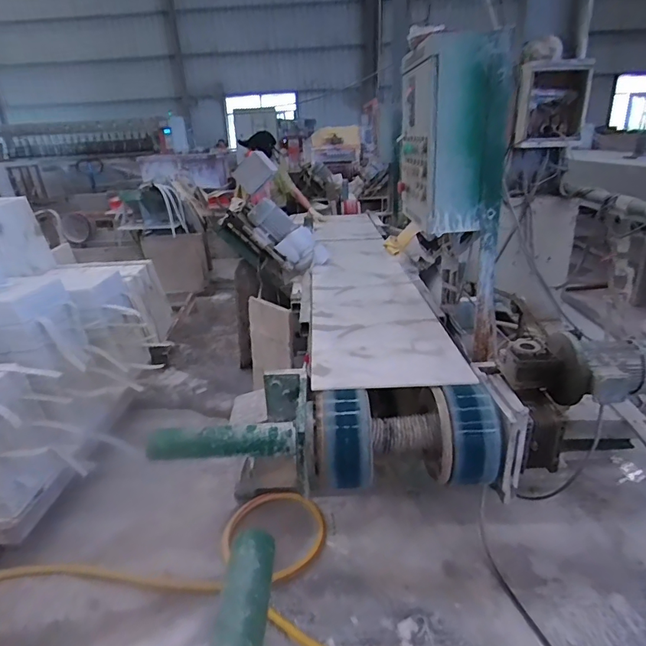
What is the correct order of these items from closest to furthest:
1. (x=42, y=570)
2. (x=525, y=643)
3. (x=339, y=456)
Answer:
(x=339, y=456) < (x=525, y=643) < (x=42, y=570)

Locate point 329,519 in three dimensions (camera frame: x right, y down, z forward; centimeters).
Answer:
(2.7, 77.2, 177.2)

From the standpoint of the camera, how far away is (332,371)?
4.244 feet

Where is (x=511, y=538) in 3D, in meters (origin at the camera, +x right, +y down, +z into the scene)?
(0.672, 0.769, 1.611)

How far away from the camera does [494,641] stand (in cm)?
131.6

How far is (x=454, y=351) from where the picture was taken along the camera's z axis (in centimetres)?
136.8

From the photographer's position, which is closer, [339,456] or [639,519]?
[339,456]

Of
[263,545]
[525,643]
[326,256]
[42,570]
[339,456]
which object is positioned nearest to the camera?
[263,545]

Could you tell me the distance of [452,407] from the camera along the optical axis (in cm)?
116.2

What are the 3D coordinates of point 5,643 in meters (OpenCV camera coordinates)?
(-0.966, 0.975, 1.370)

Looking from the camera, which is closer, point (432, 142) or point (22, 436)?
point (432, 142)

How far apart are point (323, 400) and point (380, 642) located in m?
0.774

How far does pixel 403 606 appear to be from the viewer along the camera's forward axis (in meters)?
1.428

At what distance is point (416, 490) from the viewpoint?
69.49 inches

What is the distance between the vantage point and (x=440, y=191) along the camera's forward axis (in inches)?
48.59

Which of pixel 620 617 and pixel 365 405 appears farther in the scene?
pixel 620 617

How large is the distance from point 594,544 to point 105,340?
214.5 centimetres

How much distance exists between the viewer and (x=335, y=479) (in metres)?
1.140

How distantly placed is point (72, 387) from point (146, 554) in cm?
71.6

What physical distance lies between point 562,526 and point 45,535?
1920 millimetres

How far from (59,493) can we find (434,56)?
1.897m

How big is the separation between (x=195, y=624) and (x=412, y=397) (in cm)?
95.5

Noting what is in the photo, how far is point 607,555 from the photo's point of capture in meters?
1.556
